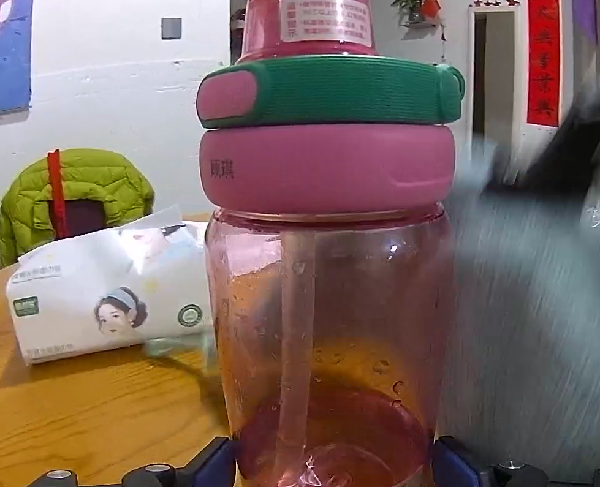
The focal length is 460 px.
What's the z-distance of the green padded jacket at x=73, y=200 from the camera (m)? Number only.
1.29
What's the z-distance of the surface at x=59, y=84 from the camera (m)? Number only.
1.35
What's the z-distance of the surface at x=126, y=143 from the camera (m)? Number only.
1.57
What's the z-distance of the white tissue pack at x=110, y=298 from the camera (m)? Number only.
0.30
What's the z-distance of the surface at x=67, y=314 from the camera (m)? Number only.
0.29
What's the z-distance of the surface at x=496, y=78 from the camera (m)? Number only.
2.55
